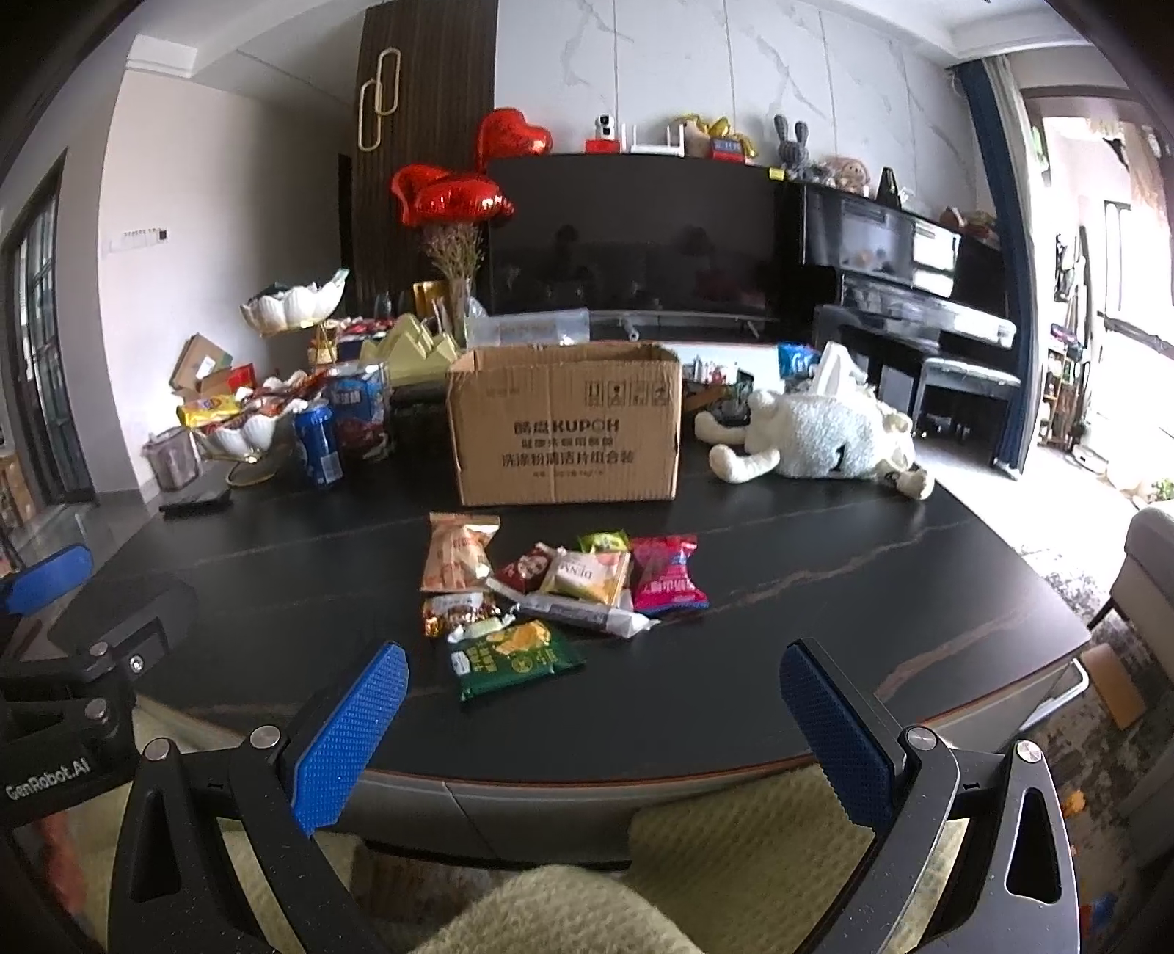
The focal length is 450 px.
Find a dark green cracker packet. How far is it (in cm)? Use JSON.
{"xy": [532, 650], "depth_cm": 29.8}
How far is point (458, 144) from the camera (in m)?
1.390
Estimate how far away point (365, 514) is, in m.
0.475
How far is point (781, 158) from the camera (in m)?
1.429
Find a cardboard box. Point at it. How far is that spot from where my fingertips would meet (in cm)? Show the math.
Where the fingertips would meet: at (597, 629), depth ≈ 12.9 cm
Cardboard box: at (577, 422), depth ≈ 43.2 cm
Forward = object depth - fingertip depth = 43.2 - 12.9 = 30.3 cm
Right of the fingertips ≈ -1.7 cm
Down from the fingertips ≈ -11.6 cm
Distance = √(forward² + right² + down²) = √(30.3² + (-1.7)² + (-11.6)²) = 32.5 cm
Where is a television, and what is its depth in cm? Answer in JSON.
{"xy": [601, 233], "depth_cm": 157.8}
